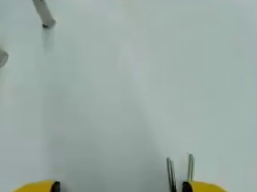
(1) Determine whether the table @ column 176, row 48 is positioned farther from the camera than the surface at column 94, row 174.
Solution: Yes.
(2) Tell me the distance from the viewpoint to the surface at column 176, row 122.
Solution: 14.5 cm.
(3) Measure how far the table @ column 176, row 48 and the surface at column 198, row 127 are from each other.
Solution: 8.4 cm.
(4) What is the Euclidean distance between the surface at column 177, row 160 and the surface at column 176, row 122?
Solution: 3.1 cm.
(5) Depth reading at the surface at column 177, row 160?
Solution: 13.1 cm.
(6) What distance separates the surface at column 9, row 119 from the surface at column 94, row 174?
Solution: 9.8 cm.
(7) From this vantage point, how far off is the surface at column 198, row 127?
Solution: 14.3 cm.
